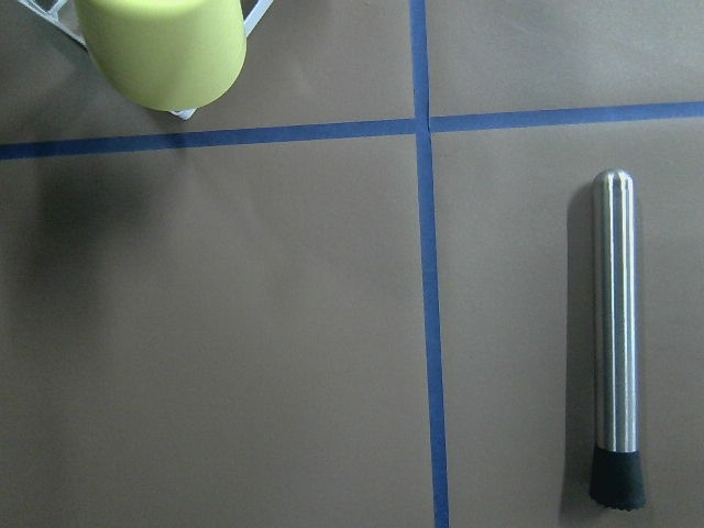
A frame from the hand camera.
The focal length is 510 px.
What's the distance from my viewpoint to the spot at x=591, y=90?
=> 0.325 meters
Is the spot at x=426, y=155 less than 0.25 meters away from where the picture was taken?
=> no
Depth to the spot at x=619, y=387, please.
=> 0.313 meters
